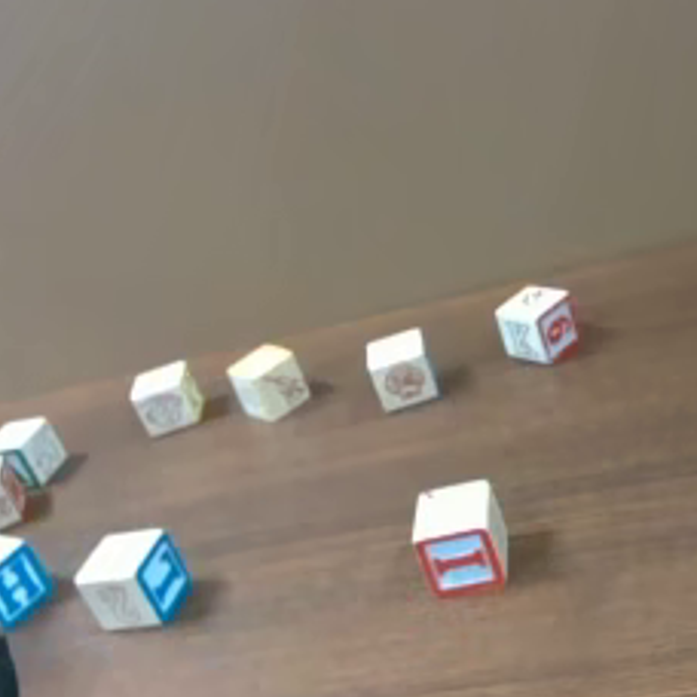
Operator: Using the whitish block at (270, 383) as the baseline, is the cube at (460, 539) closer to the camera or farther from it?
Robot: closer
Operator: Is the cube at (460, 539) less than 6 centimeters wide?
Robot: Yes.
Operator: Image-space vertical direction of the whitish block at (270, 383) relative to the cube at (460, 539): up or down?
Robot: up
Operator: The cube at (460, 539) is fixed in place; which horizontal direction should the whitish block at (270, 383) be shifted to reach it?
Robot: right
